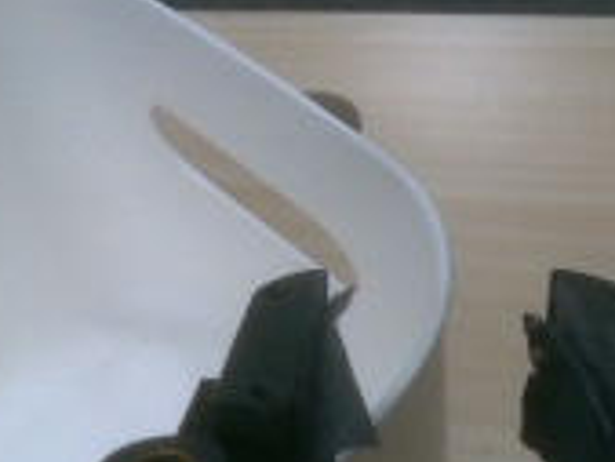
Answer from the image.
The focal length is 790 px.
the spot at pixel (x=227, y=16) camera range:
43.3 centimetres
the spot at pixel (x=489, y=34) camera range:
39.0 centimetres
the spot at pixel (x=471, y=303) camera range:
29.6 centimetres
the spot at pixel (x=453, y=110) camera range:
36.1 centimetres
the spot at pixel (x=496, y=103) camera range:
36.0 centimetres
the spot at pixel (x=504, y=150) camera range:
34.1 centimetres
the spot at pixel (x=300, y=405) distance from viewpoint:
7.3 centimetres
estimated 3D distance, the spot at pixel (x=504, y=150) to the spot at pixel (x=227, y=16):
17.5 centimetres
